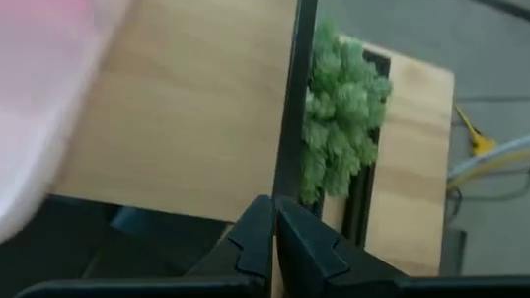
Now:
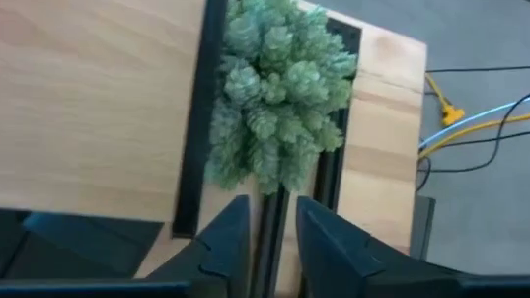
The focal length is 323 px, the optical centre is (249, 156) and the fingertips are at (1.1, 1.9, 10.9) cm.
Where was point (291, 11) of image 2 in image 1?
[336, 43]
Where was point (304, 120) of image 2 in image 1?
[348, 135]
